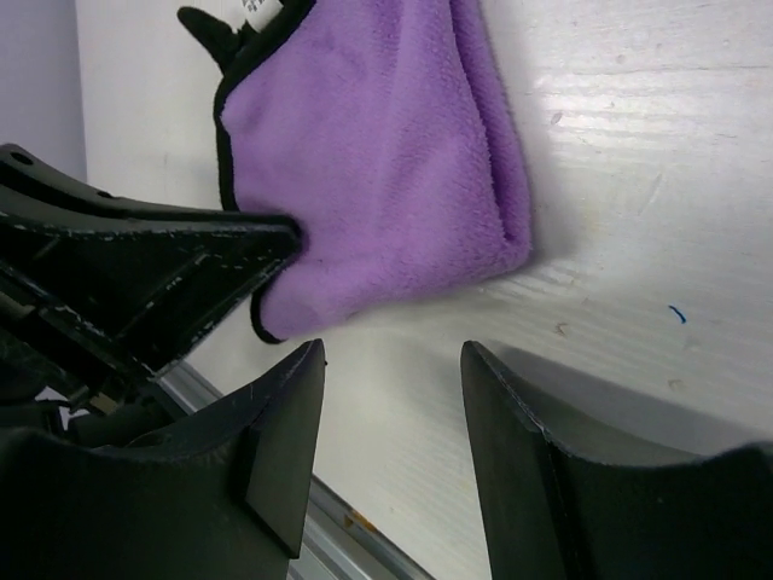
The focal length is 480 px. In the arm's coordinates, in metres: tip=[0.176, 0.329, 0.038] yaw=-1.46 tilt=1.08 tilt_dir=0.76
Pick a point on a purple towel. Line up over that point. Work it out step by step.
Purple towel: at (368, 132)
Going straight down, the gripper lands at: (451, 343)
Error right in the image ≈ -0.022 m
Error up in the image ≈ 0.073 m
Image right, in the arm's axes = (cos(yaw), sin(yaw)) = (cos(-1.46), sin(-1.46)) = (0.111, -0.994)
Image up, in the arm's axes = (-sin(yaw), cos(yaw)) = (0.994, 0.111)
Move = error right · image right + error up · image up = -0.022 · (0.111, -0.994) + 0.073 · (0.994, 0.111) = (0.070, 0.030) m
Target = tip + move = (0.176, 0.329) + (0.070, 0.030) = (0.246, 0.359) m
Distance to move = √(0.070² + 0.030²) = 0.076 m
Lined up to begin with (within 0.02 m)? 0.076 ≥ 0.02, so no
